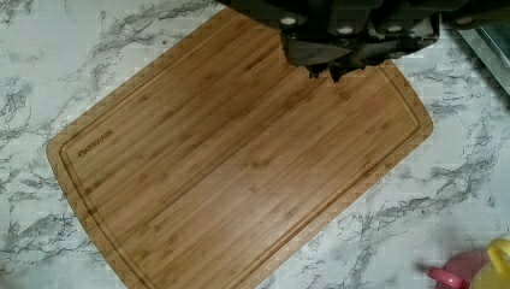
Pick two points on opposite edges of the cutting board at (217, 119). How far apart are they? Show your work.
True size ≈ 29.6 cm
Edges: (165, 52), (309, 239)
Size in pixels = √((309 - 165)² + (239 - 52)²) = 236 px
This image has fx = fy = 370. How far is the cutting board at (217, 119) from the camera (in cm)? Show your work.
Distance from the camera = focal length × true size / size in pixels = 370 × 29.6 / 236 = 46.4 cm
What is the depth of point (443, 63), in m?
0.494
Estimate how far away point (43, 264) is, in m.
0.445
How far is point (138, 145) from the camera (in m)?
0.459
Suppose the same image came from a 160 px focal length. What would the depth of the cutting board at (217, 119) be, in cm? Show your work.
Distance from the camera = focal length × true size / size in pixels = 160 × 29.6 / 236 = 20.1 cm
